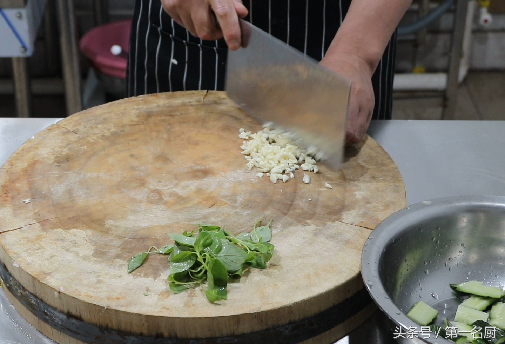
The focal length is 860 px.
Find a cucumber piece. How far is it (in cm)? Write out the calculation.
Location: (478, 302)
Edges: (461, 303), (497, 300)
Size in pixels = √((497 - 461)² + (303 - 300)²) = 36 px
True size ≈ 4.0 cm
Depth = focal length × true size / size in pixels = 860 × 4.0 / 36 = 95.6 cm
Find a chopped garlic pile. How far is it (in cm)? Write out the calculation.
Location: (275, 153)
Edges: (238, 136), (317, 171)
Size in pixels = √((317 - 238)² + (171 - 136)²) = 86 px
True size ≈ 11.3 cm
Depth = focal length × true size / size in pixels = 860 × 11.3 / 86 = 113.0 cm
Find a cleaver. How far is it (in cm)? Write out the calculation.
Location: (290, 92)
Edges: (239, 48), (344, 140)
Size in pixels = √((344 - 239)² + (140 - 48)²) = 140 px
True size ≈ 18.5 cm
Depth = focal length × true size / size in pixels = 860 × 18.5 / 140 = 113.6 cm
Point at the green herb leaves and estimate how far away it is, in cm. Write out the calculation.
Location: (211, 257)
Edges: (128, 271), (273, 247)
Size in pixels = √((273 - 128)² + (271 - 247)²) = 147 px
True size ≈ 16.0 cm
Depth = focal length × true size / size in pixels = 860 × 16.0 / 147 = 93.6 cm
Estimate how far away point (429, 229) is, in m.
0.97
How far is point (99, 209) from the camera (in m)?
1.02
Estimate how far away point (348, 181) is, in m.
1.08
